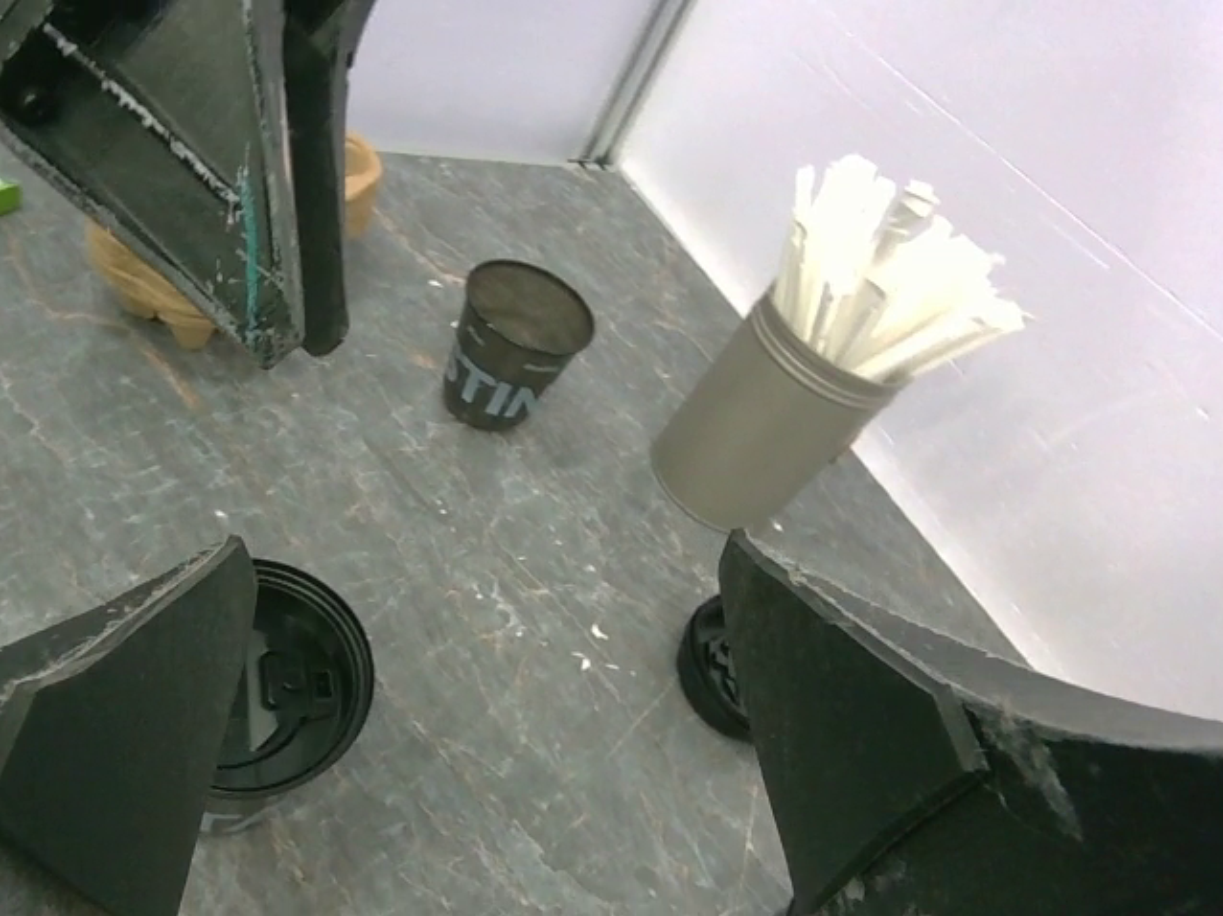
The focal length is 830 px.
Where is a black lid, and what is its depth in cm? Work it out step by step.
Location: (303, 700)
Edges: (282, 790), (322, 584)
Size in pixels = √((322 − 282)² + (790 − 584)²) = 210 px
True size ≈ 7.9 cm
Distance from the camera = focal length × true size / size in pixels = 830 × 7.9 / 210 = 31.2 cm
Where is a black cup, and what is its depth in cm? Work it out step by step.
Location: (512, 378)
Edges: (501, 429), (539, 269)
Size in pixels = √((539 − 501)² + (429 − 269)²) = 164 px
True size ≈ 11.0 cm
Distance from the camera = focal length × true size / size in pixels = 830 × 11.0 / 164 = 55.7 cm
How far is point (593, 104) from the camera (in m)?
0.93
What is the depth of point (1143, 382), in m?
0.58
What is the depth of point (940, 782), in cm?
7.7
